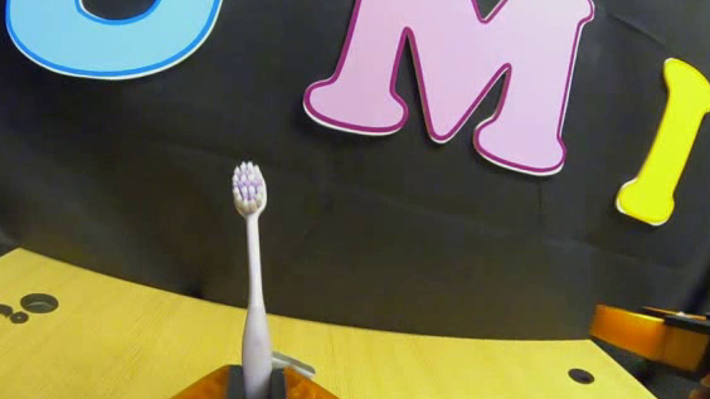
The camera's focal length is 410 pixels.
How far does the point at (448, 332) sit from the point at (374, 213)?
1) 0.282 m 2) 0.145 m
1)
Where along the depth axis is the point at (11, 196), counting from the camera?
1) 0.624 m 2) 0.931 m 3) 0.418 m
3)
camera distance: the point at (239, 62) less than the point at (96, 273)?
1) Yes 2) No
1)
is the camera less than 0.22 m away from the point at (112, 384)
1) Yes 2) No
2)
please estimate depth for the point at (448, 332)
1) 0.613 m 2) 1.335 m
1)
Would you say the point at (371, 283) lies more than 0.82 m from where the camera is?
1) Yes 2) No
2)
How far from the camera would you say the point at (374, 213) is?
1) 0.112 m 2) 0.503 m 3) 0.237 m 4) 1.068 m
2)
